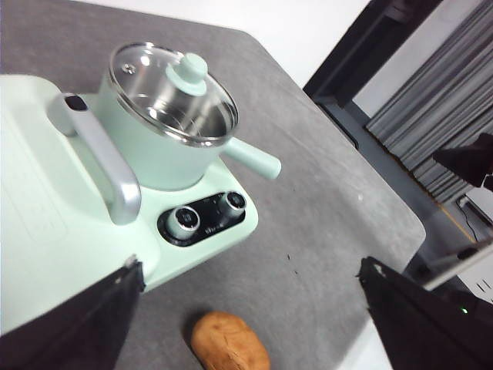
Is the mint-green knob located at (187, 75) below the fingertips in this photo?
No
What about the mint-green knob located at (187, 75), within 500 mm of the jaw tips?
Yes
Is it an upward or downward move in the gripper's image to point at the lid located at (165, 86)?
Up
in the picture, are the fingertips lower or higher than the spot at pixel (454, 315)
Higher
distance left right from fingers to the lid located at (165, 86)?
98 mm to the left
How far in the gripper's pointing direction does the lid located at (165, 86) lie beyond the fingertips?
297 mm
